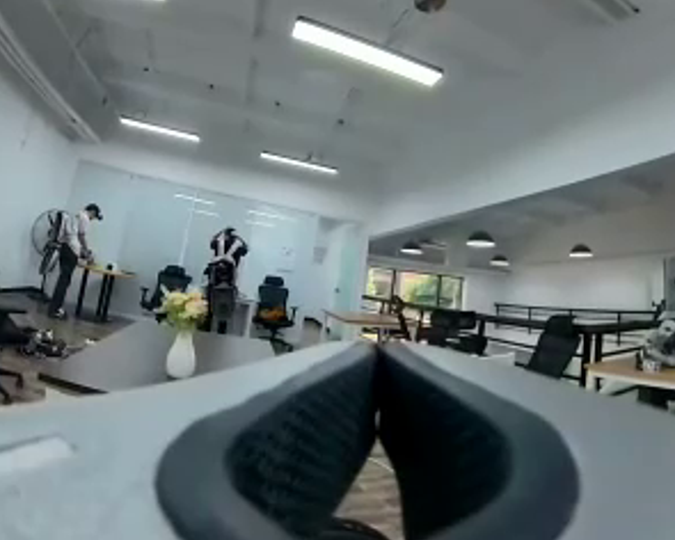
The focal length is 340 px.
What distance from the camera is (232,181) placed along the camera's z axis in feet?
19.057

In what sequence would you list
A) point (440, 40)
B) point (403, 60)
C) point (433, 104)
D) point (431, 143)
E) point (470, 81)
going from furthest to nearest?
1. point (431, 143)
2. point (433, 104)
3. point (470, 81)
4. point (440, 40)
5. point (403, 60)

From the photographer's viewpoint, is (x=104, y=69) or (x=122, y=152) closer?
(x=104, y=69)

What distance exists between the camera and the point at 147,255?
5554 millimetres

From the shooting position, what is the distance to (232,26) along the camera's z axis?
3.211 m

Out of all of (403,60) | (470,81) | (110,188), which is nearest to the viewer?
(403,60)

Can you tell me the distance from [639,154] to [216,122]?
241.04 inches

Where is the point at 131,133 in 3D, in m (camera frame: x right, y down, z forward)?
(-3.767, -2.215, 5.463)

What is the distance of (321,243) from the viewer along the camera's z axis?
242.23 inches

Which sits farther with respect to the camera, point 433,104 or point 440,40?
point 433,104

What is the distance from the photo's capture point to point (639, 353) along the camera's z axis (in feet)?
6.016

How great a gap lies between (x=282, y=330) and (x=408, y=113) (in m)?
4.077

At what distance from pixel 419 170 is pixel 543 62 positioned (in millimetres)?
2553

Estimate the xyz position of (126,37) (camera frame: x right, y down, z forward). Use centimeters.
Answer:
(-298.1, -289.4, 363.2)

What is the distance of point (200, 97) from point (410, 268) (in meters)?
4.521

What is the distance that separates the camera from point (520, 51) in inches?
105.66

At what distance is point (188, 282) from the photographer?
5439 mm

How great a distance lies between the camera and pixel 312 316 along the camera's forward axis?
610.5 cm

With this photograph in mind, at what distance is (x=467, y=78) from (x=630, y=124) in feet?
6.699

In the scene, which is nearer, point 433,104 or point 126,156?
point 433,104

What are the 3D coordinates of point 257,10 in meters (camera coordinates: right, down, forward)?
(-0.926, -2.614, 2.889)

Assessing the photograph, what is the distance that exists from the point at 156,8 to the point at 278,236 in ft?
12.917

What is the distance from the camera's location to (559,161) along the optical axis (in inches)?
100.55
